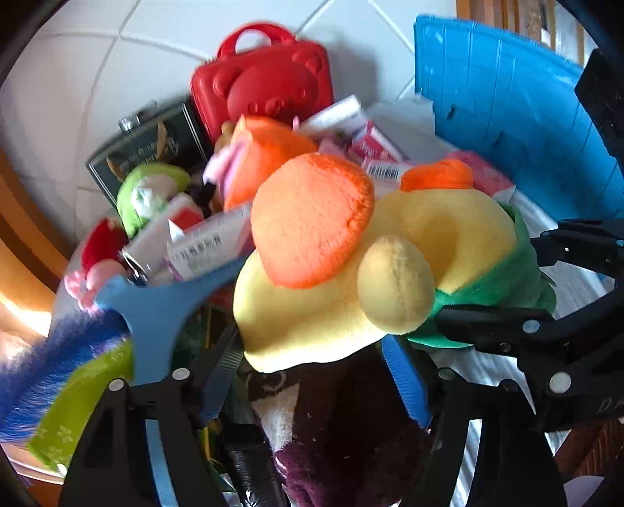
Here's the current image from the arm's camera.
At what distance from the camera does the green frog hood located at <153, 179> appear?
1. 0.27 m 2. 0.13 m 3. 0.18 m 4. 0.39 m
1

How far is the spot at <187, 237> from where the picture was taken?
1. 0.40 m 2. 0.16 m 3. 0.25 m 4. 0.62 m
2

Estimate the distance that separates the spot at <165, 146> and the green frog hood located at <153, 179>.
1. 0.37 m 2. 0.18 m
2

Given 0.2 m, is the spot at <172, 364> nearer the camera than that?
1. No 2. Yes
2

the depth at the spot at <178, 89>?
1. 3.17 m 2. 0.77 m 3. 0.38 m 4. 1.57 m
3

